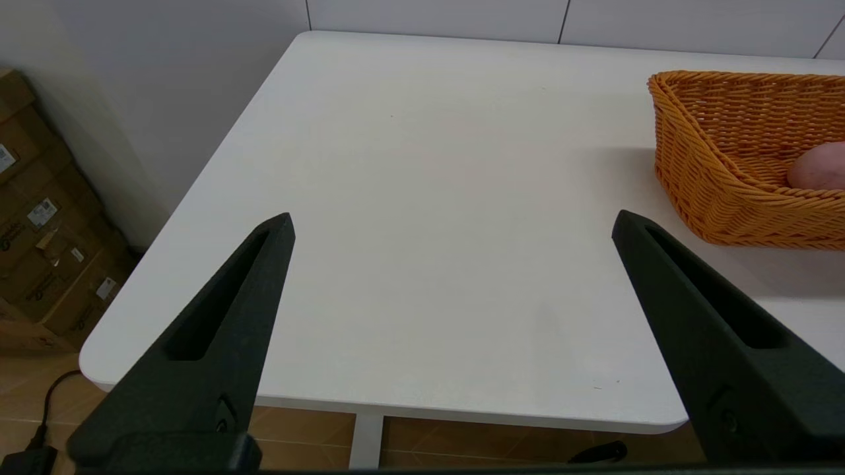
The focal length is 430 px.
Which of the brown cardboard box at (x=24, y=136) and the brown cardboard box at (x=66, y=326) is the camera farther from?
brown cardboard box at (x=66, y=326)

